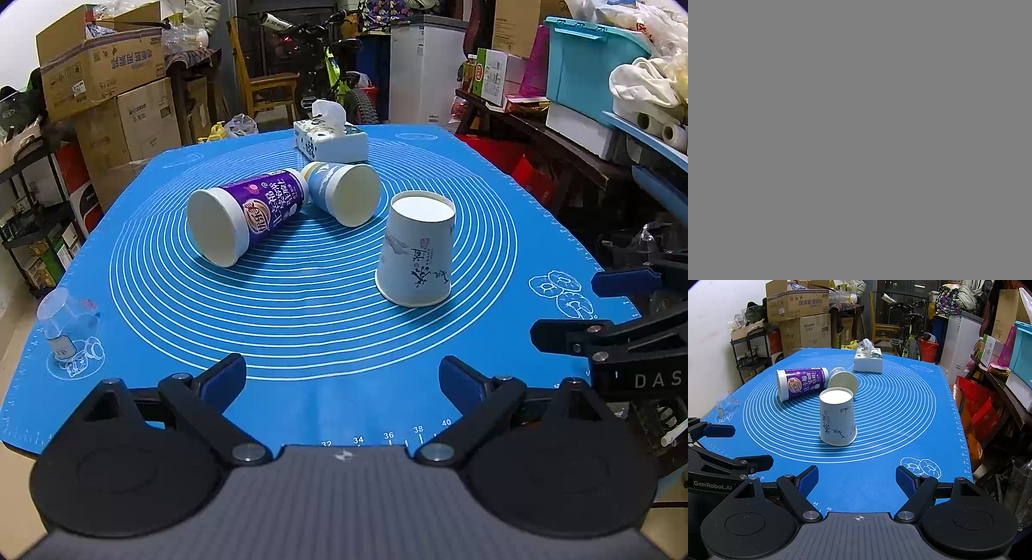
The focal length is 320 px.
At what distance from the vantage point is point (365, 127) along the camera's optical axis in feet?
2.179

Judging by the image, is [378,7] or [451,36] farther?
[378,7]

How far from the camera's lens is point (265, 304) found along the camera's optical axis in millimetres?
272

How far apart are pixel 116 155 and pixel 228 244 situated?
0.984 m

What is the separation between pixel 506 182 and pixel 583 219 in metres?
0.480

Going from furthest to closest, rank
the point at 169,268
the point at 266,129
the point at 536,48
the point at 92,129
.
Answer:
the point at 266,129 > the point at 92,129 > the point at 536,48 > the point at 169,268

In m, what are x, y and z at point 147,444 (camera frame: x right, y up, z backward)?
(-0.043, -0.035, -0.053)

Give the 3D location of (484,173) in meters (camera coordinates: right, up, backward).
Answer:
(0.233, 0.177, -0.480)

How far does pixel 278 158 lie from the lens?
532mm

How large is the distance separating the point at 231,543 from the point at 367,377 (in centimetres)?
18.8

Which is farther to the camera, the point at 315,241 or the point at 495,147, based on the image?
the point at 495,147

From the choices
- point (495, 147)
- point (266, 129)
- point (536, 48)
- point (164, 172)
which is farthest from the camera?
point (266, 129)

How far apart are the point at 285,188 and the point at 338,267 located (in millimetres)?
104

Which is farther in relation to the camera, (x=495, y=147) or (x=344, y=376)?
(x=495, y=147)

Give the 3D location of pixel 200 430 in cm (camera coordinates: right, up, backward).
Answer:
(-3.4, -3.5, -6.4)

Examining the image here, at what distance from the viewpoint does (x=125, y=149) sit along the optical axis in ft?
2.761

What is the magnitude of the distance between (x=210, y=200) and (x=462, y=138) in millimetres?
1110

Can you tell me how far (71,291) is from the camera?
0.282 meters

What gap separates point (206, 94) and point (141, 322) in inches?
69.89

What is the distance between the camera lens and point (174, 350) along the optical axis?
0.232 m

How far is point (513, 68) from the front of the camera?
817 millimetres

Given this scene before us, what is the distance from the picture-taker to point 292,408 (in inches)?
7.91

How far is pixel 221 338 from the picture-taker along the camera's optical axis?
24.4 centimetres
